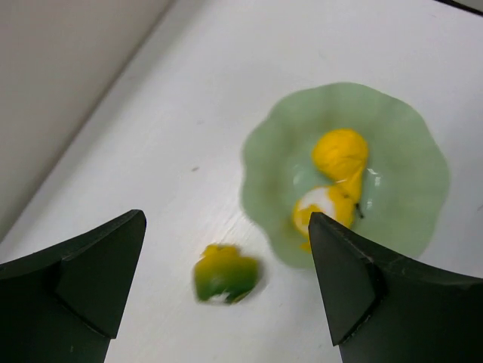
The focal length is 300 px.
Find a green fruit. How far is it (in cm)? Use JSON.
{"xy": [226, 274], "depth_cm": 33.8}
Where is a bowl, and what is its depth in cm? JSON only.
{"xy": [263, 151], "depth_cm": 37.2}
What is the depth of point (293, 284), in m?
0.37
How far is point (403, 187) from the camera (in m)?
0.33
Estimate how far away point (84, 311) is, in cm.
9.4
